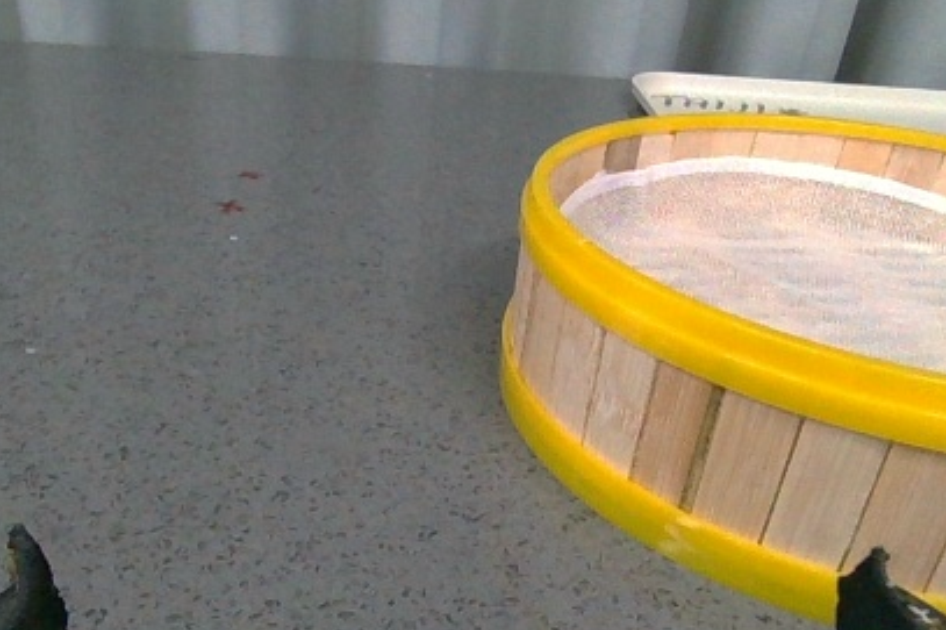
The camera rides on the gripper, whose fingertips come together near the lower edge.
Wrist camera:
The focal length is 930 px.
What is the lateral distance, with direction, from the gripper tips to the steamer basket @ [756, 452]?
Right 82 mm.
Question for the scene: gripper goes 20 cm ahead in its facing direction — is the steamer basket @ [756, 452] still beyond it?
No.
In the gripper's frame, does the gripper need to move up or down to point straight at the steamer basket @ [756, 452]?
Down.
